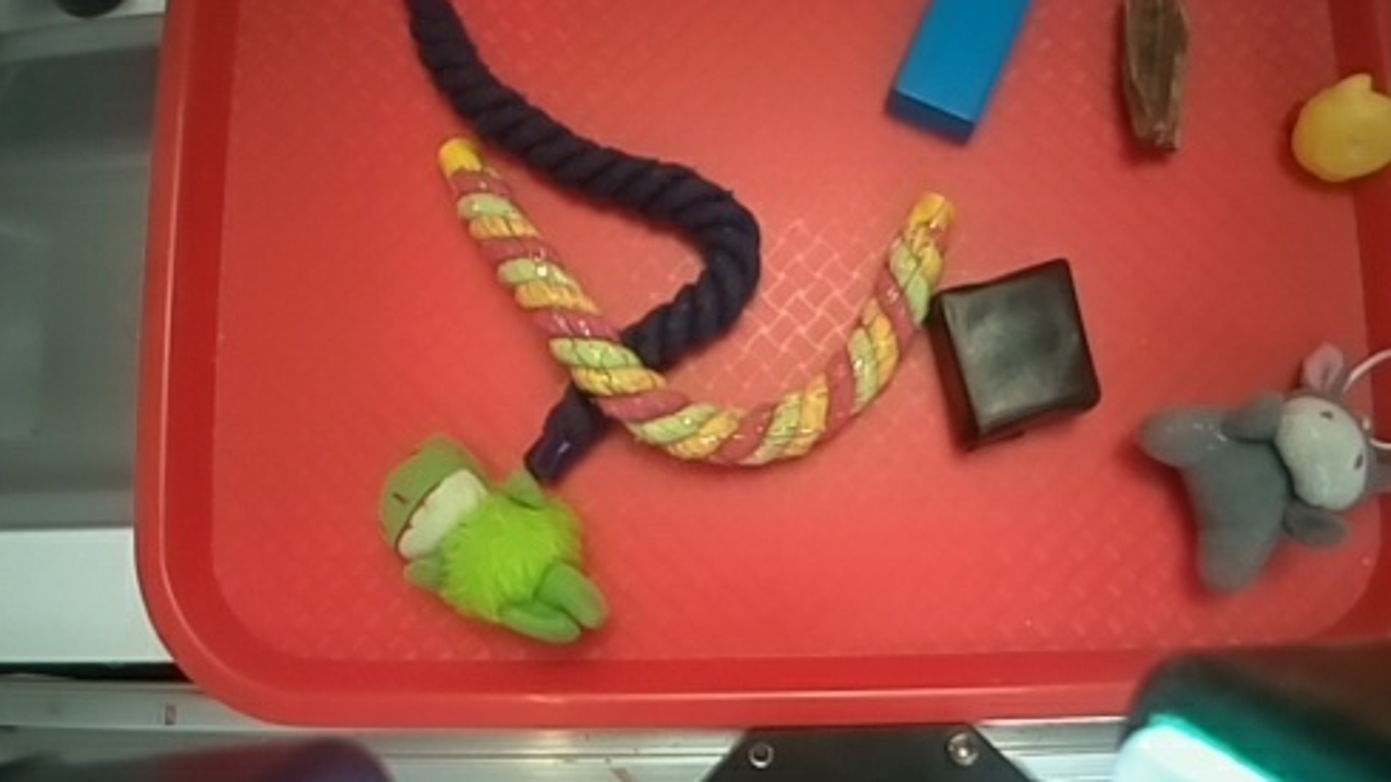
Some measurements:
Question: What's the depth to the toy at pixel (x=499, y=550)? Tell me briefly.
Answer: 25.3 cm, roughly.

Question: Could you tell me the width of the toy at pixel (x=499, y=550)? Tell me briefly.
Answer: Something like 4.2 cm.

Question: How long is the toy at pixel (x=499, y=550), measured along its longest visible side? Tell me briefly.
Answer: 6.5 cm, roughly.

